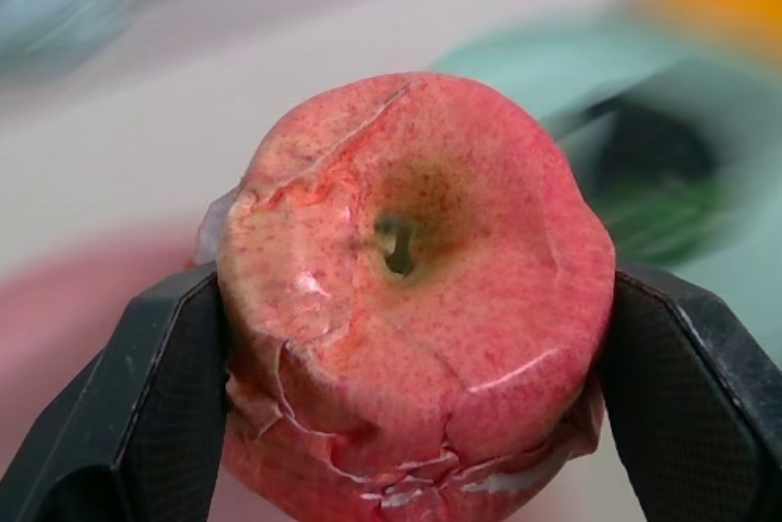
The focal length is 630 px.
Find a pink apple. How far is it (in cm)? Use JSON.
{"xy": [417, 257], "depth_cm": 9.7}
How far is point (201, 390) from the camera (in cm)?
7.9
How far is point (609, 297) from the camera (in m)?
0.08
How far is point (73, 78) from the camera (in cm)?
31.3
